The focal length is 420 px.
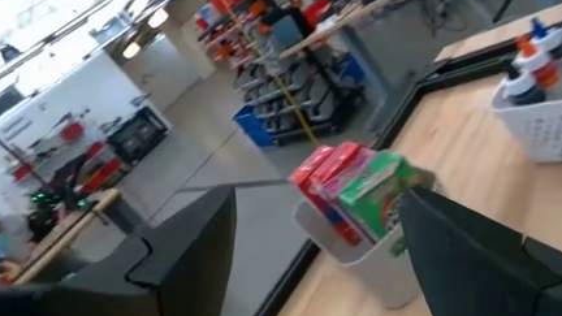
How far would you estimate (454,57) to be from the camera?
0.804 meters

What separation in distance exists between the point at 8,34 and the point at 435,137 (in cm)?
479.4

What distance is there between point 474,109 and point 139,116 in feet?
15.131

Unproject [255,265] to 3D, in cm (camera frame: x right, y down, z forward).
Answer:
(-15.7, 66.4, 264.3)

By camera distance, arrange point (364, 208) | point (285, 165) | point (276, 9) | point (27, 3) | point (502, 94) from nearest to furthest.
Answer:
1. point (364, 208)
2. point (502, 94)
3. point (276, 9)
4. point (285, 165)
5. point (27, 3)

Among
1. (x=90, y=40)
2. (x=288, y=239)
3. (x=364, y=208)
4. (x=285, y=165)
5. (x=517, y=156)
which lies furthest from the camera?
(x=90, y=40)

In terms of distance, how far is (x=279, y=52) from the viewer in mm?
3156

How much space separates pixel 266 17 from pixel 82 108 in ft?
8.271

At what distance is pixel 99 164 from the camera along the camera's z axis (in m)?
4.530

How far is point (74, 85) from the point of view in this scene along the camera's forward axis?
450.6 centimetres

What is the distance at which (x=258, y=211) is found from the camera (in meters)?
3.271

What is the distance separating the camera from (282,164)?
12.221 feet

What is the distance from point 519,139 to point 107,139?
4684 millimetres

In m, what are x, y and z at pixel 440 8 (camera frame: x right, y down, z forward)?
(1.289, -1.211, 3.327)

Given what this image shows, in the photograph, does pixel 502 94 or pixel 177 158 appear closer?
pixel 502 94

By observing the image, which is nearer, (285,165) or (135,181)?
(285,165)

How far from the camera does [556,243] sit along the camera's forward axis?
38.6 centimetres

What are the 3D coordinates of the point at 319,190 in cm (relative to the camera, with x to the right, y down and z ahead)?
(4.6, 3.8, 50.9)

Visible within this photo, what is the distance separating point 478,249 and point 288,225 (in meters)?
2.741

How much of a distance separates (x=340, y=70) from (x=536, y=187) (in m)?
3.341

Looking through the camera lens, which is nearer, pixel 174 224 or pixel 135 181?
pixel 174 224

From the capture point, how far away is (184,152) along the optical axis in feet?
16.517

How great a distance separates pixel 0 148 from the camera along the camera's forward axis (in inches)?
150.87
